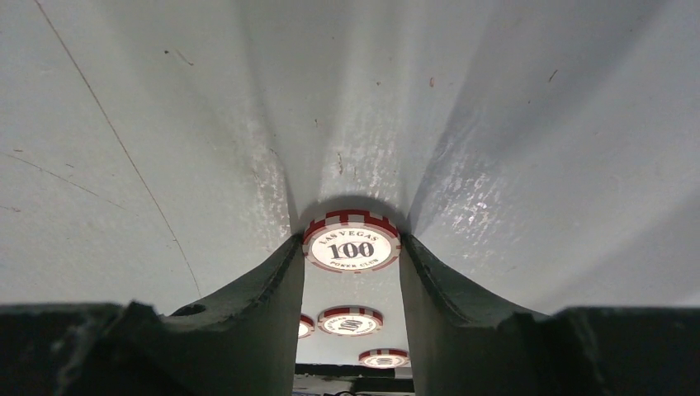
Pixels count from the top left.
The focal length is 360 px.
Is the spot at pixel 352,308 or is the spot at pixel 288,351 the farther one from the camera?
The spot at pixel 352,308 is further.
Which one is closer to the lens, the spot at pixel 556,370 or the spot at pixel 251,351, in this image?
The spot at pixel 556,370 is closer.
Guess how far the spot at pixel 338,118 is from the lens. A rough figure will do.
The spot at pixel 338,118 sits about 101 mm away.
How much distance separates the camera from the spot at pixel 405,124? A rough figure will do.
The depth is 103 mm.
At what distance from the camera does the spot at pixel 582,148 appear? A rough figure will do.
Roughly 109 mm.
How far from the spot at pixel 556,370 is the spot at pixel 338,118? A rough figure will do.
Roughly 81 mm in a straight line.
